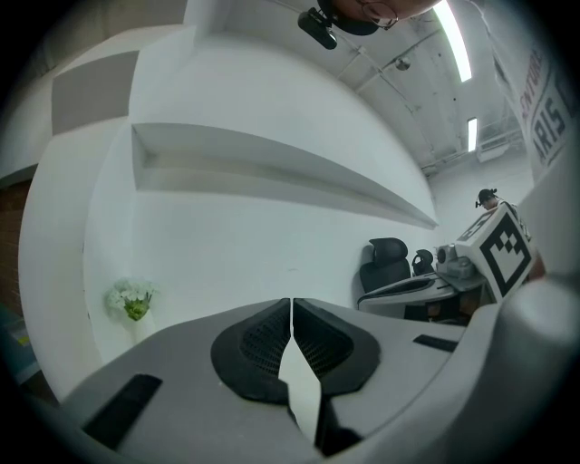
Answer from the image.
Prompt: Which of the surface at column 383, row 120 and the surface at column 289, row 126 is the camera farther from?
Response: the surface at column 383, row 120

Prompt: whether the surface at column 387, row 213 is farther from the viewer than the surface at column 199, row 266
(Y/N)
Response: Y

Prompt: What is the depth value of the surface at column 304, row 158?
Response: 51.0 centimeters

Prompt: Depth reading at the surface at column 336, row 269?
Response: 64.9 centimeters

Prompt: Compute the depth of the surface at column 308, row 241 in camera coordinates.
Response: 59.8 centimeters

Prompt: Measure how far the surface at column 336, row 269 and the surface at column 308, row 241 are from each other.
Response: 21.6 centimeters

